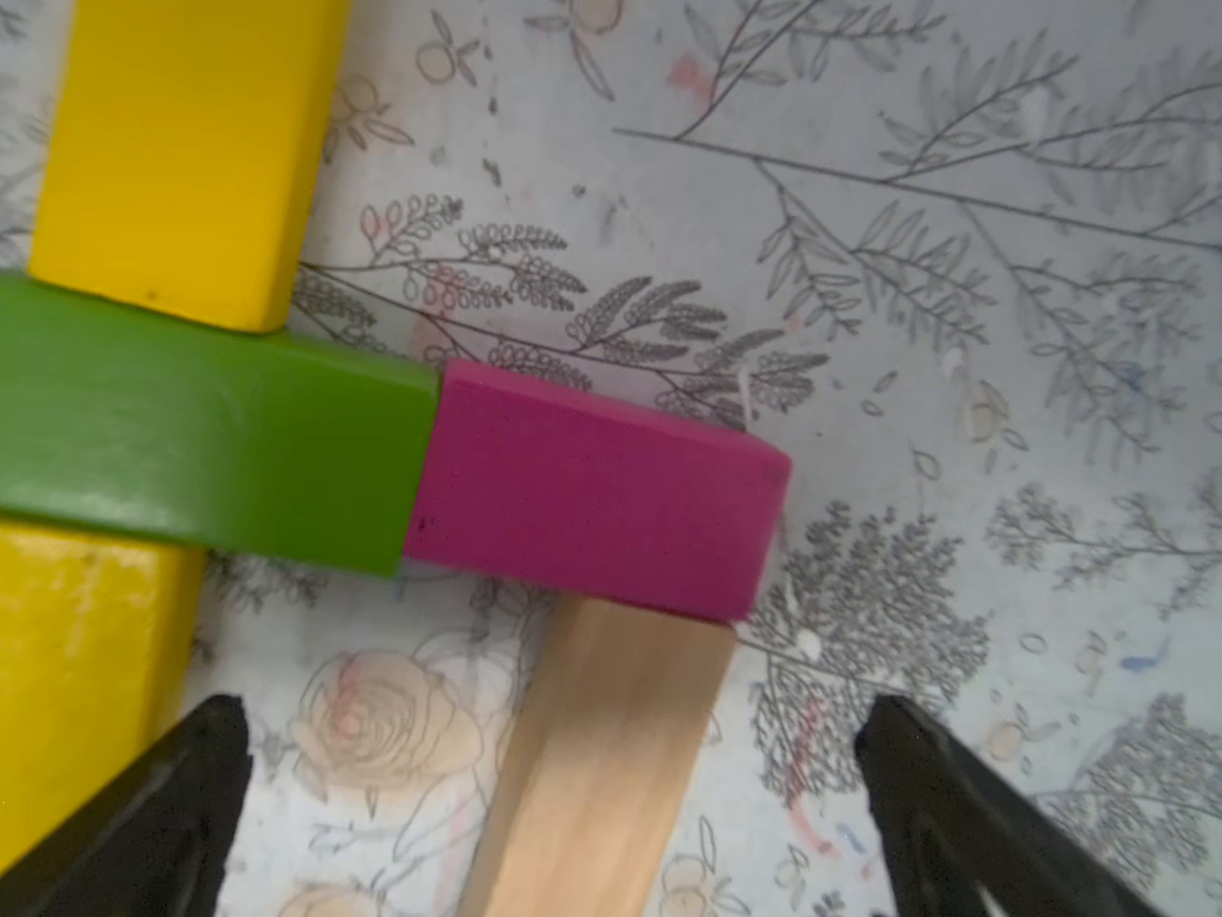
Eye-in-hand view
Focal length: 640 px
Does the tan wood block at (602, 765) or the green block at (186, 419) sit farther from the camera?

The tan wood block

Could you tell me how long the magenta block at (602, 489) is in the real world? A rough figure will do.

6cm

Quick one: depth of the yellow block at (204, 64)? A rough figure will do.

8cm

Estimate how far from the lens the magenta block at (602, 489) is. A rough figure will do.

10cm

